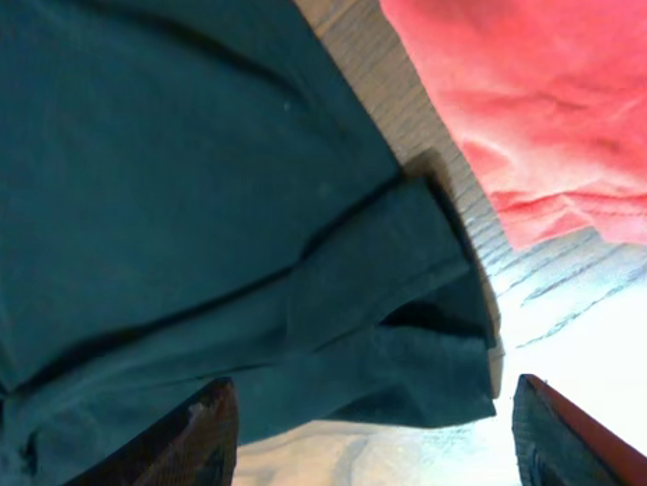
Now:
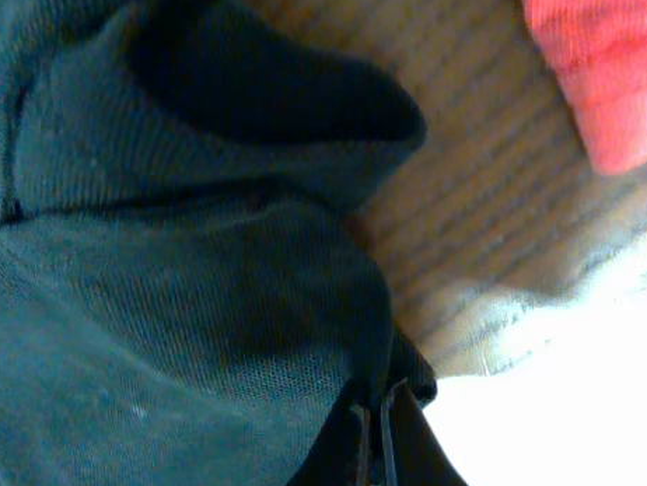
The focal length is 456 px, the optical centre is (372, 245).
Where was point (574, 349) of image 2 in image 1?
[508, 321]
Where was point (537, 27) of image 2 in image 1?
[488, 195]
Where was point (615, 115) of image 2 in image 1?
[517, 229]
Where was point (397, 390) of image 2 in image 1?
on the gripper
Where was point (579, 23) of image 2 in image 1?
[502, 196]
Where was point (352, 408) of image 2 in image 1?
on the gripper
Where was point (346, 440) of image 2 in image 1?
on the gripper
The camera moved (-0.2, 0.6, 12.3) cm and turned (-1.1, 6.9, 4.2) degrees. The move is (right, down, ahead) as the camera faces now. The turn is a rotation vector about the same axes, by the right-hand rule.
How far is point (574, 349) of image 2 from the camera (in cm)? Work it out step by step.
Same point in image 1: (508, 321)
Lens distortion: small
Without the rotation = (508, 321) rotated by (1.1, -6.9, -4.2) degrees = (454, 302)
Parallax in x = 454 - 574 = -120 px
Pixels from centre = 454 - 372 = 82 px
Depth = (focal length * move right - pixels from centre * move ahead) / parallax = (456 * (-0.2) - 82 * 12.3) / (-120) = (-91.2 - 1008.6) / (-120) = -1099.8 / (-120) = 9.2 cm
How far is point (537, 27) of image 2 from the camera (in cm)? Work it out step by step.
Same point in image 1: (488, 195)
Lens distortion: small
Without the rotation = (488, 195) rotated by (1.1, -6.9, -4.2) degrees = (427, 181)
Parallax in y = 181 - 27 = 154 px
Pixels from centre = 181 - 245 = -64 px
Depth = (focal length * move down - pixels from centre * move ahead) / parallax = (456 * 0.6 - (-64) * 12.3) / 154 = (273.6 - (-787.2)) / 154 = 1060.8 / 154 = 6.9 cm
